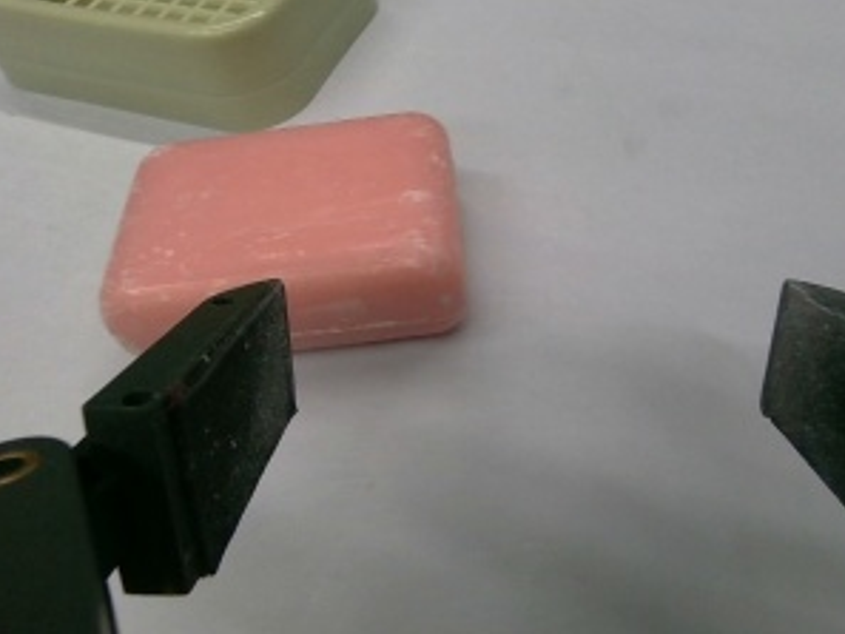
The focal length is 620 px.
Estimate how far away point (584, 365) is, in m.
0.14
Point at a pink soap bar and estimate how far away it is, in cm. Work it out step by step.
Position in the image: (308, 206)
Opposite edges: (108, 262), (455, 219)
Span in pixels = sqrt((455 - 108)^2 + (262 - 219)^2) = 350 px
Real span: about 7.4 cm
Depth = focal length * real span / span in pixels = 620 * 7.4 / 350 = 13.1 cm
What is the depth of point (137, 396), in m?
0.07
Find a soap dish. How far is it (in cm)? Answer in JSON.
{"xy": [200, 38], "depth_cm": 17.0}
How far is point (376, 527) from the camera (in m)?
0.12
